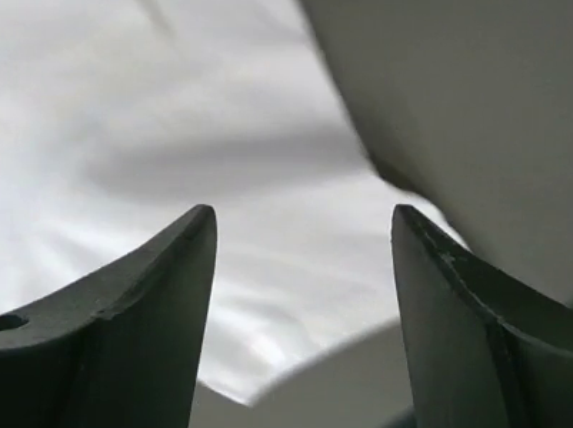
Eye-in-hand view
if the hand moves 0.08 m straight ahead, does it still fall short of the white cloth located at (x=45, y=119)
(Y/N) Answer: Y
sideways move needed to align with the white cloth located at (x=45, y=119)? Roughly is fine. Answer: left: 0.13 m
